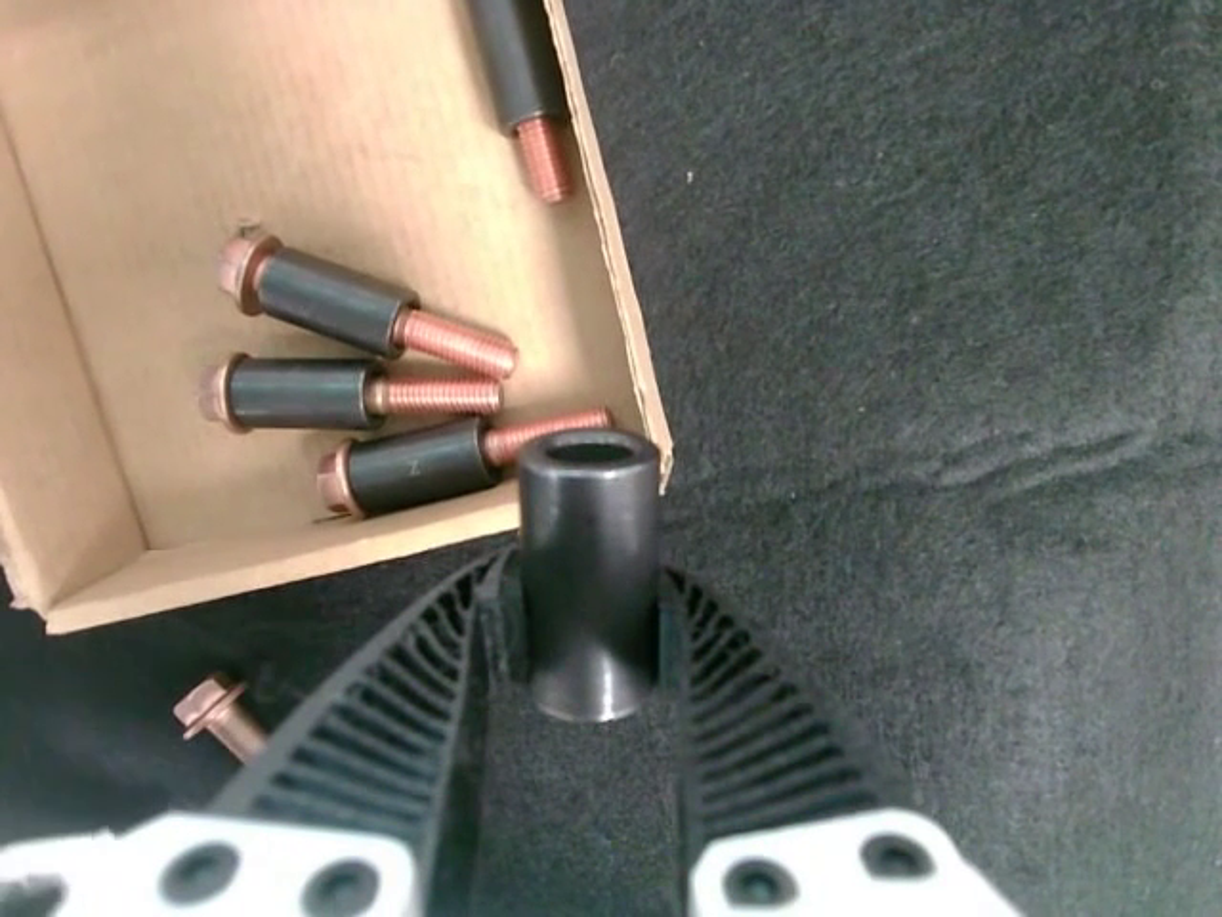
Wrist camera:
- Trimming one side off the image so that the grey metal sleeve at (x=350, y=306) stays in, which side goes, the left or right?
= right
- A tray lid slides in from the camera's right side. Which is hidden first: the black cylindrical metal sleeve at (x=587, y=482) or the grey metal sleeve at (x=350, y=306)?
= the black cylindrical metal sleeve
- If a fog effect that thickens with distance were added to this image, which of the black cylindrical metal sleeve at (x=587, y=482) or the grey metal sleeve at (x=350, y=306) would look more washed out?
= the grey metal sleeve
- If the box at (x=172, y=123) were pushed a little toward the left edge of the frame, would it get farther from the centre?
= yes
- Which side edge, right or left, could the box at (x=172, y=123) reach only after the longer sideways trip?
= right
